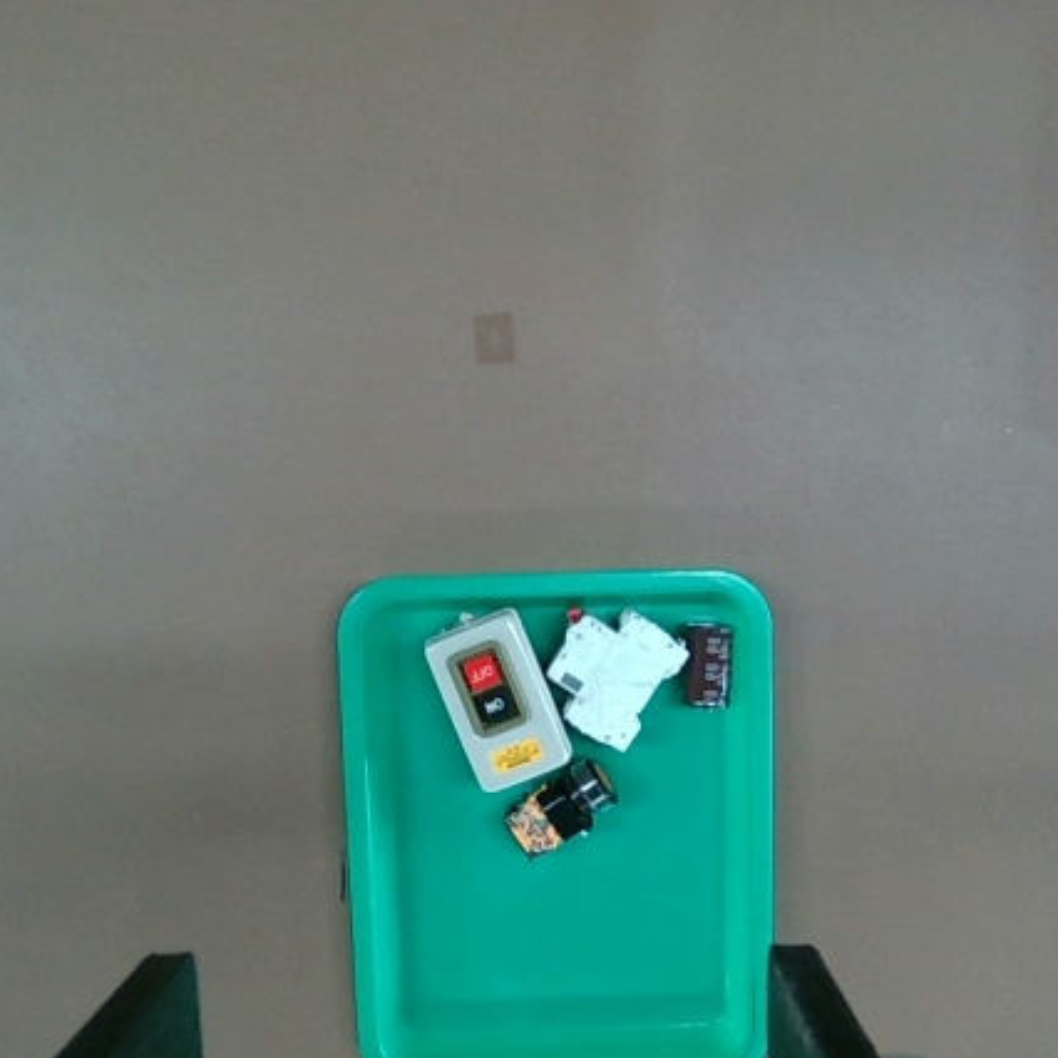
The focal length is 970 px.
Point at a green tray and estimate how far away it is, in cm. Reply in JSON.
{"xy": [599, 964], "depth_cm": 63.4}
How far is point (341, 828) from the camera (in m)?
0.624
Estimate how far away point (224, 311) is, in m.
0.585
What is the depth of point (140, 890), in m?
0.627
